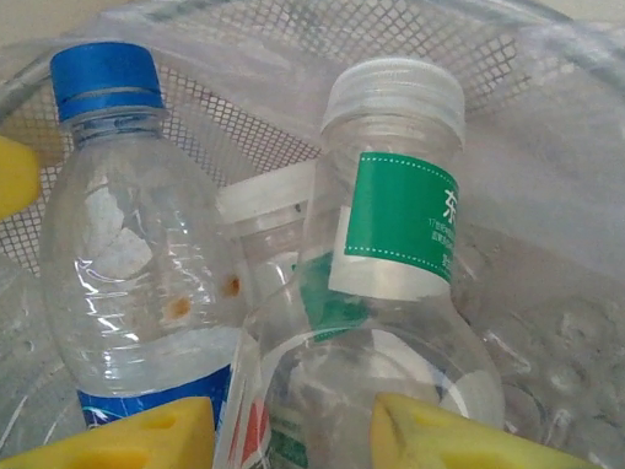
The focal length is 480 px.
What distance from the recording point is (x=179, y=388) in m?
0.12

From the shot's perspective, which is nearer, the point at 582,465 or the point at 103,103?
the point at 582,465

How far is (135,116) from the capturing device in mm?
133

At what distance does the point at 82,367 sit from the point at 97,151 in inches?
2.28

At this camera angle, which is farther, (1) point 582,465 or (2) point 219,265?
(2) point 219,265

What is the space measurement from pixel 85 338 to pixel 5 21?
507 millimetres

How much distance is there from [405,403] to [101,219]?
88 mm

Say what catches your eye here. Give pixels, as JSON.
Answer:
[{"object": "green-labelled bottle", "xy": [399, 217]}]

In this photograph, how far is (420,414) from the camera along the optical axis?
83 mm

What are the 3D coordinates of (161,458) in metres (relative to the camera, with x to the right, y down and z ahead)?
(-0.021, 0.032, 0.066)

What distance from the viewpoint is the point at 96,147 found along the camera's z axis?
0.13 m

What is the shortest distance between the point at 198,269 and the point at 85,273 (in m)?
0.03

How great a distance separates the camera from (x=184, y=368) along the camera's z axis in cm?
12.3

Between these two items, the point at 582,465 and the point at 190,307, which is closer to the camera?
the point at 582,465

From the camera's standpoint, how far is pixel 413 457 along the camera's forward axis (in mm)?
69

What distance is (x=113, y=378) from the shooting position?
0.12 metres

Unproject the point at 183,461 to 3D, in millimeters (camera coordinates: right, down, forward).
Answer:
(-19, 34, 70)

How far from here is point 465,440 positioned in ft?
0.24
